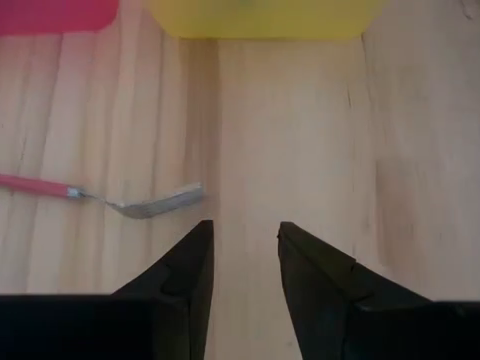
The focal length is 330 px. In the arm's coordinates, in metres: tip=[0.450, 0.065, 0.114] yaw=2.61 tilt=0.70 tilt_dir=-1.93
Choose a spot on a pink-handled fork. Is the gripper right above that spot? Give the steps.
Pink-handled fork: at (82, 192)
Where the gripper would land: (265, 267)
Error right in the picture ≈ -0.132 m
Error up in the picture ≈ 0.055 m
Picture right, in the arm's axes = (cos(yaw), sin(yaw)) = (cos(2.61), sin(2.61)) = (-0.862, 0.507)
Picture up, in the arm's axes = (-sin(yaw), cos(yaw)) = (-0.507, -0.862)
Move = error right × picture right + error up × picture up = -0.132 × (-0.862, 0.507) + 0.055 × (-0.507, -0.862) = (0.086, -0.114) m
Goal = tip + move = (0.450, 0.065) + (0.086, -0.114) = (0.536, -0.049) m
Distance to move = √(0.086² + (-0.114)²) = 0.143 m
Lined up (within 0.02 m)? 0.143 ≥ 0.02, so no
